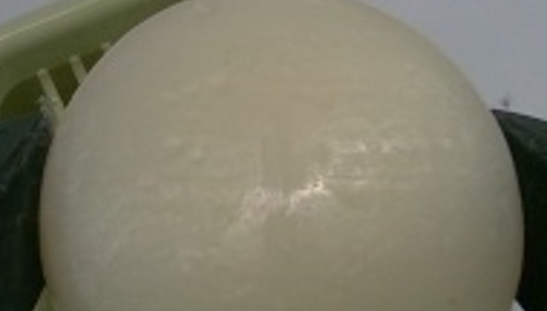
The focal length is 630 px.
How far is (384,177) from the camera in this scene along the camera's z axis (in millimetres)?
76

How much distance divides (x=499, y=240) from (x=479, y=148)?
12 millimetres

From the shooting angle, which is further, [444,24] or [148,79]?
[444,24]

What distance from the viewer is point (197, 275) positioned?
7.1 centimetres

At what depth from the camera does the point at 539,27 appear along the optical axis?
0.638 ft

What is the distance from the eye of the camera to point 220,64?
80mm

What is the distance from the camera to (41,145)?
0.085m

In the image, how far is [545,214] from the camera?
87mm

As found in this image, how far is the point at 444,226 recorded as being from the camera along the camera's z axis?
0.253ft

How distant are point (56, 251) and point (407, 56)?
0.052m

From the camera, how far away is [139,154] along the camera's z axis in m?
0.075

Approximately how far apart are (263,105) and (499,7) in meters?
0.143

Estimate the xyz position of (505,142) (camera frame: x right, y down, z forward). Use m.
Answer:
(0.031, -0.002, 0.088)

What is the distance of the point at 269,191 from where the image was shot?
73 millimetres

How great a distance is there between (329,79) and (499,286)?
0.033 meters

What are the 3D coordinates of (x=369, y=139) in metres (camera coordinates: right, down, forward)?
(0.011, -0.002, 0.077)

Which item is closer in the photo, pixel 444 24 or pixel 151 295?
pixel 151 295

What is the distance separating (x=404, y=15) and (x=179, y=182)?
13.6 cm

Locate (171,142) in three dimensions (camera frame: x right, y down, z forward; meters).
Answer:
(-0.013, -0.002, 0.075)

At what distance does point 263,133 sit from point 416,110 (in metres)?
0.020

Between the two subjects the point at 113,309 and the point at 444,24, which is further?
the point at 444,24
